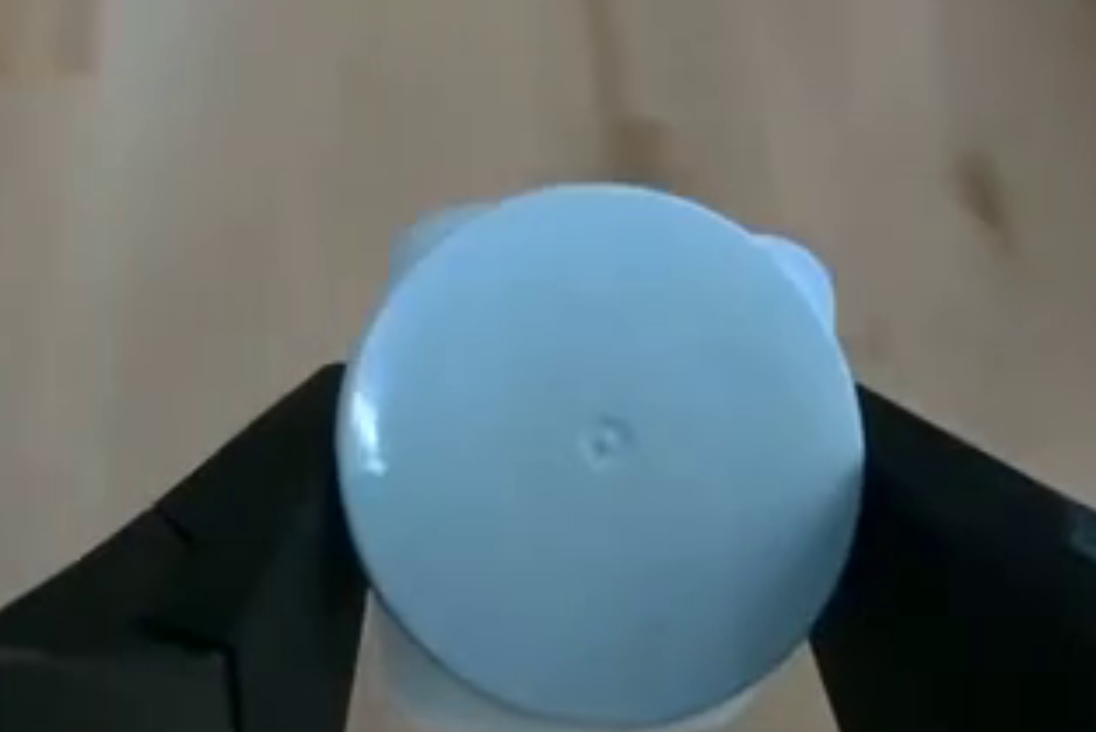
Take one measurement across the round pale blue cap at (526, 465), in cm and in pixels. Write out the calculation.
Real size ≈ 3.9 cm
Endpoints: (337, 465), (863, 465)
Size in the image = 863 − 337 = 526 px
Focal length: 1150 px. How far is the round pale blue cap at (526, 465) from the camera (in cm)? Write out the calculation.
Depth = focal length × real size / size in the image = 1150 × 3.9 / 526 = 8.5 cm
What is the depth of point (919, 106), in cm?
23.0
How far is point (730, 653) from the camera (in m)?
0.083
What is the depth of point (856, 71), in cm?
23.3
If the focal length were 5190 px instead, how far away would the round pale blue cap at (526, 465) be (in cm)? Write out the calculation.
Depth = focal length × real size / size in the image = 5190 × 3.9 / 526 = 38.5 cm
